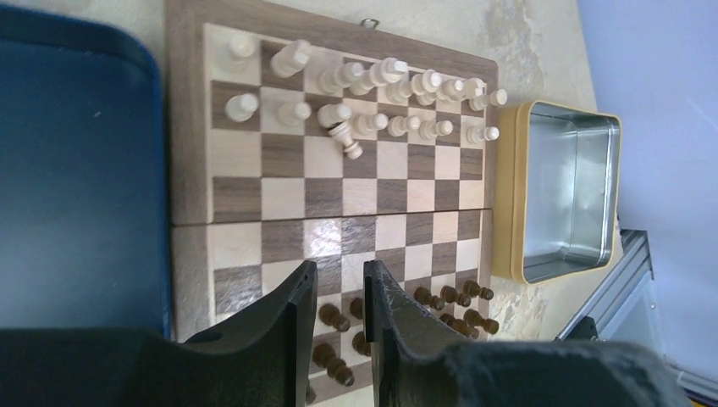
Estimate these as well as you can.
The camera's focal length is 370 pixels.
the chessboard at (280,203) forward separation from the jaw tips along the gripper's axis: 3.5 inches.
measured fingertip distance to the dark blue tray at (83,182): 6.8 inches.
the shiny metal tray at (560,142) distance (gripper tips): 16.5 inches.
